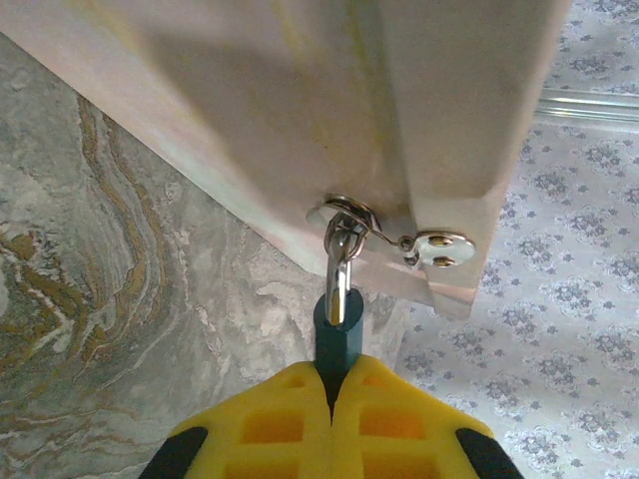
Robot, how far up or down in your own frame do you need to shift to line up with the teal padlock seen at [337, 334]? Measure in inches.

Up: 0.7 inches.

